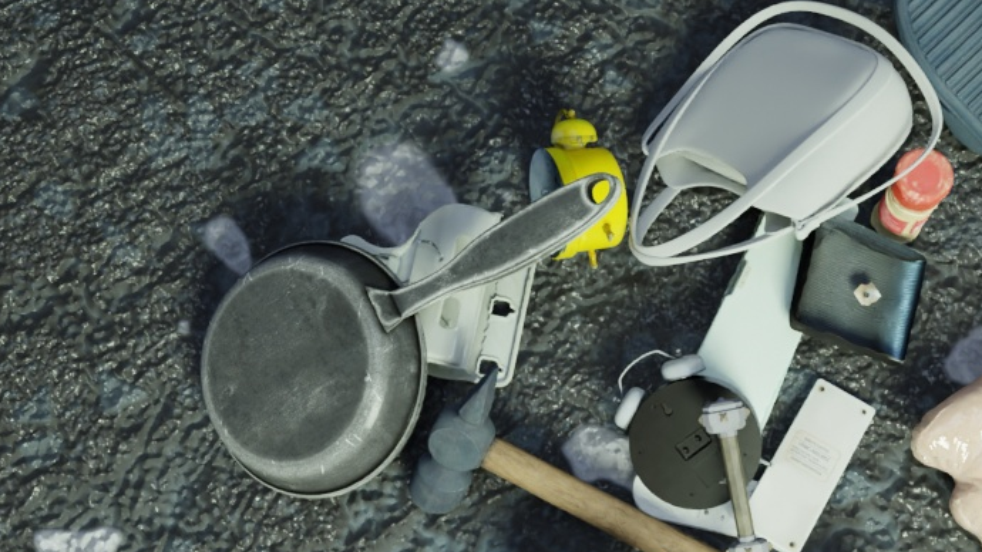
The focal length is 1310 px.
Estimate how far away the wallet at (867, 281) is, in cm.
98.0
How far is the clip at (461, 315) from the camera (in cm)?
96.6
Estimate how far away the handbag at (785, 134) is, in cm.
95.0
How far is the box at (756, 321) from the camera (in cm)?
99.1
